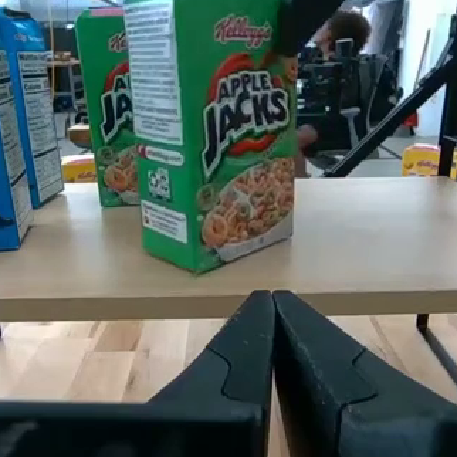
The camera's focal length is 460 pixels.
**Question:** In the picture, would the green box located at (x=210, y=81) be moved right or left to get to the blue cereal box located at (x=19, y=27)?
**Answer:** Left

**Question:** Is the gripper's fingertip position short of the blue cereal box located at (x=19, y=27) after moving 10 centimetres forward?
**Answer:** Yes

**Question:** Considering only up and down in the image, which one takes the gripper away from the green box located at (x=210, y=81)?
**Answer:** Down

